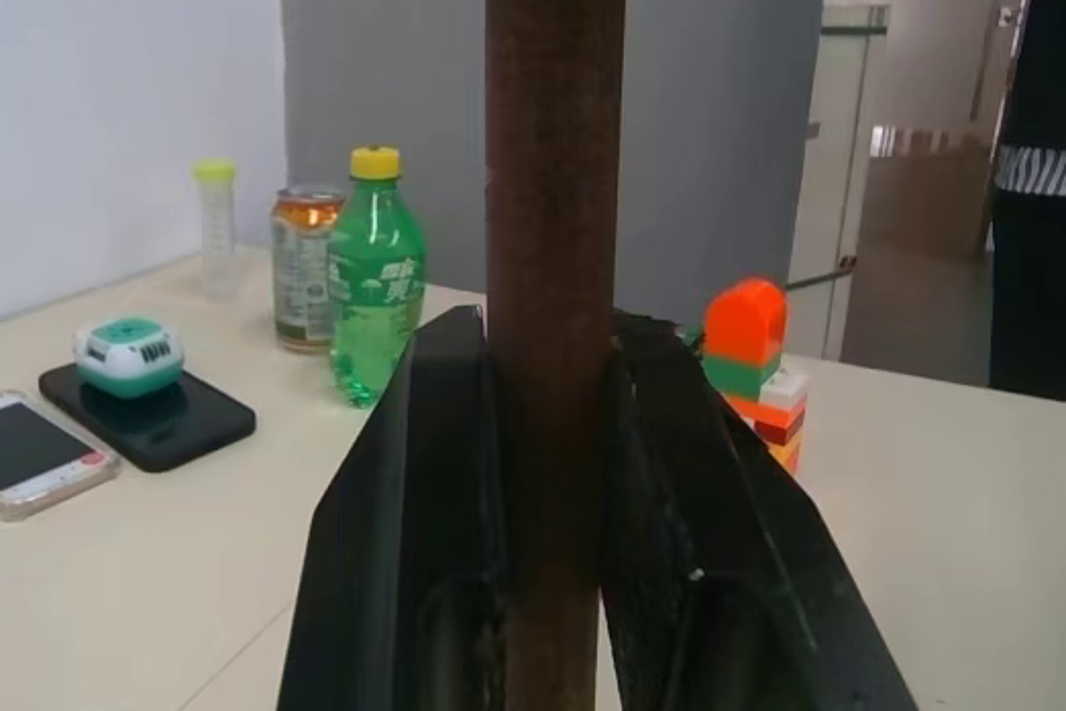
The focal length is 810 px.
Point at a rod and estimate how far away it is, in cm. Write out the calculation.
Pixel: (553, 72)
Edge pixels: (488, 280), (612, 280)
Apparent span = 612 - 488 = 124 px
Real span ≈ 1.2 cm
Depth = focal length · real span / apparent span = 810 · 1.2 / 124 = 7.8 cm
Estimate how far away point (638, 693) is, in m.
0.068
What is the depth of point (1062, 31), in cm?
82.4
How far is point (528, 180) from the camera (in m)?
0.075
